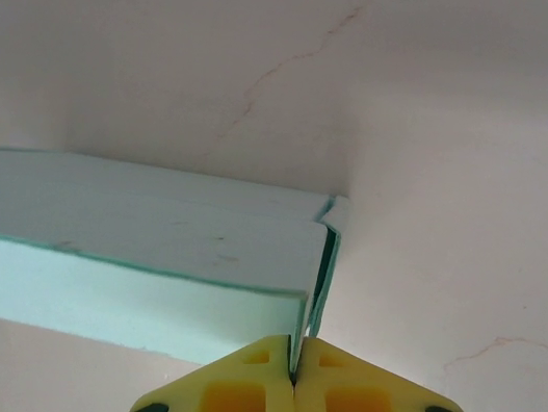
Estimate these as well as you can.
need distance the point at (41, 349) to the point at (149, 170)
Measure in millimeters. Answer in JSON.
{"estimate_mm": 143}
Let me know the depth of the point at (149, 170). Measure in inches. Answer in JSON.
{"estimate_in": 7.9}
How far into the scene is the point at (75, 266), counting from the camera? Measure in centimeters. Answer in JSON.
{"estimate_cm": 9.9}
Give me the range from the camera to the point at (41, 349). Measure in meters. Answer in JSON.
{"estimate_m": 0.253}
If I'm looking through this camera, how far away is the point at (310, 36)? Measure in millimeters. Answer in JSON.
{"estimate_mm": 189}
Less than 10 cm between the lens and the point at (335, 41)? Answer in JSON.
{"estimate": false}
